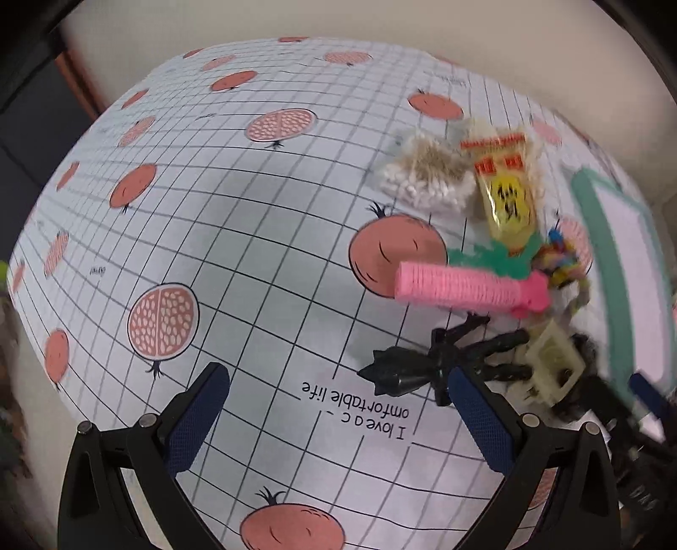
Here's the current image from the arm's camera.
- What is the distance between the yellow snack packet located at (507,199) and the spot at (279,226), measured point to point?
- 0.175 m
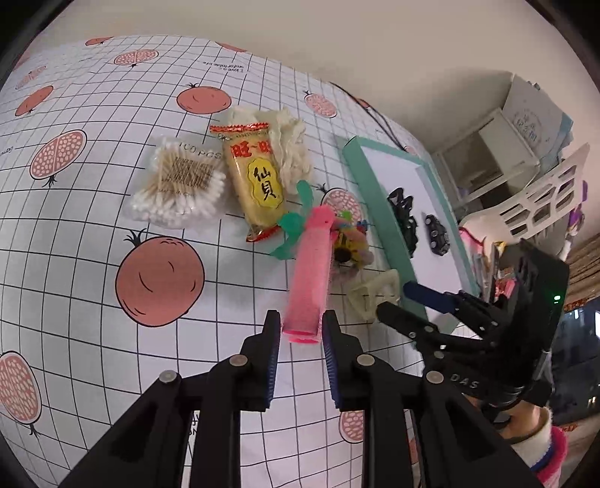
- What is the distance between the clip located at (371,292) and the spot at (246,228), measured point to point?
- 0.124 m
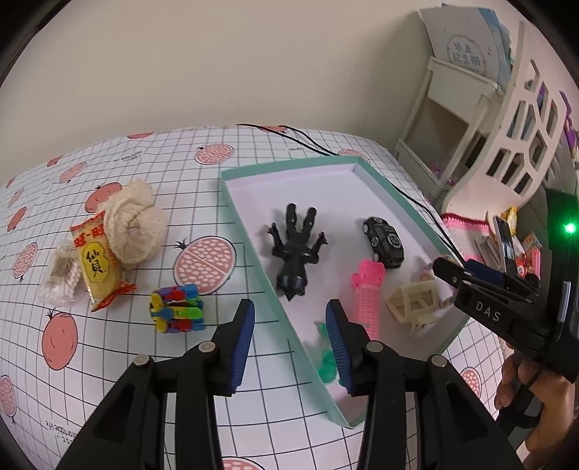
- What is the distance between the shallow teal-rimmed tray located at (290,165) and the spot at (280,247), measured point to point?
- 0.147 m
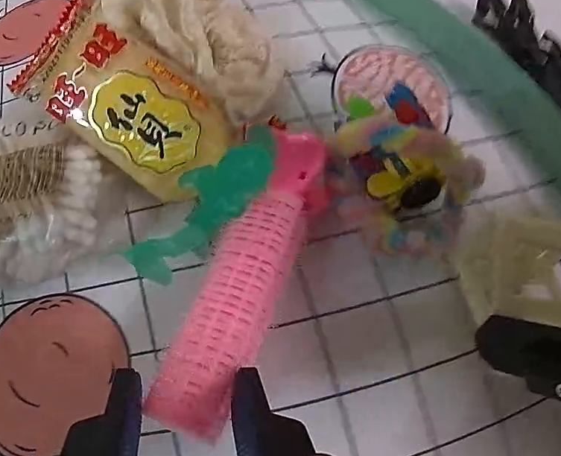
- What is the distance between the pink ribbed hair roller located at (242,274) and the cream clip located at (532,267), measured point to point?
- 0.104 m
